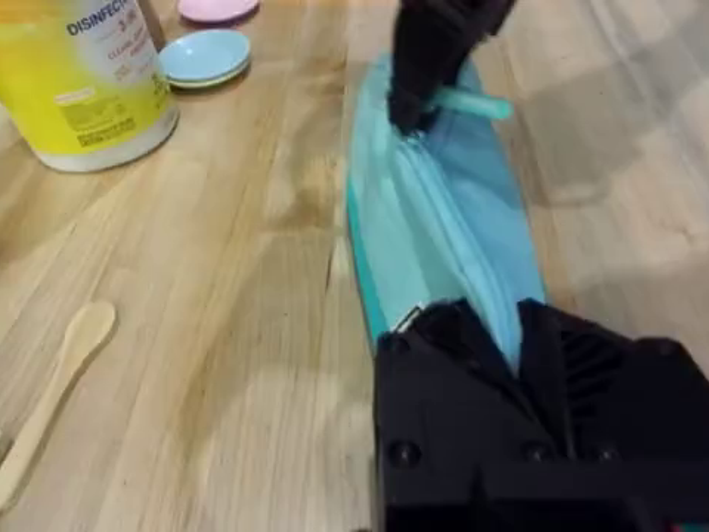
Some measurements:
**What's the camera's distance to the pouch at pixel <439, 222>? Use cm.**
20.0

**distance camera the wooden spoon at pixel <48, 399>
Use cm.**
27.4

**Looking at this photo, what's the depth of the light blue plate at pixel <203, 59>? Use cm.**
46.0

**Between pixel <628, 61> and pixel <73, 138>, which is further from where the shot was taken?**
pixel <628, 61>

